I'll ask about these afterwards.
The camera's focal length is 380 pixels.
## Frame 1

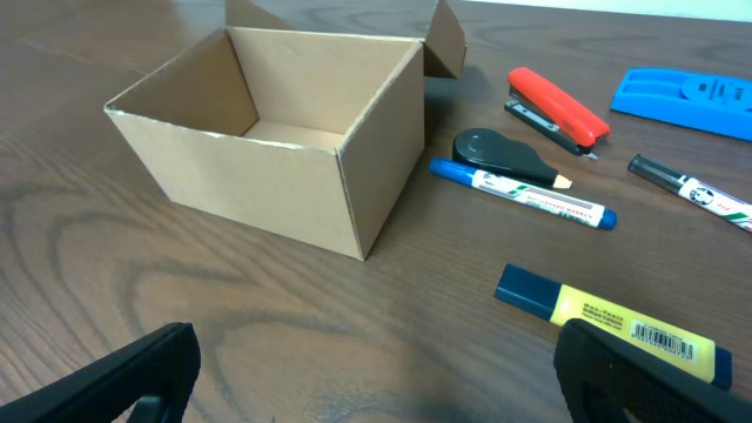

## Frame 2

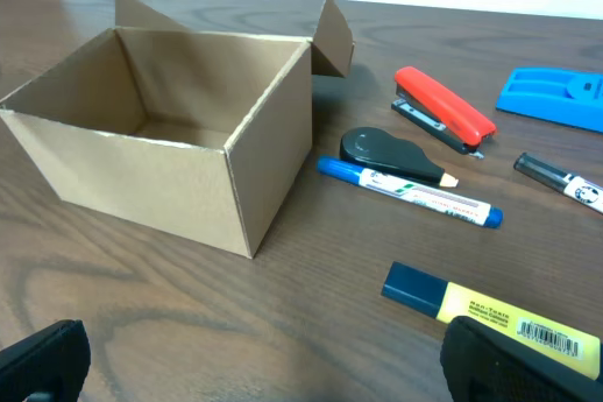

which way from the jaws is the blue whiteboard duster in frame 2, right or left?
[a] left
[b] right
[b]
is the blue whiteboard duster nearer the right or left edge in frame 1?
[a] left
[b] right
[b]
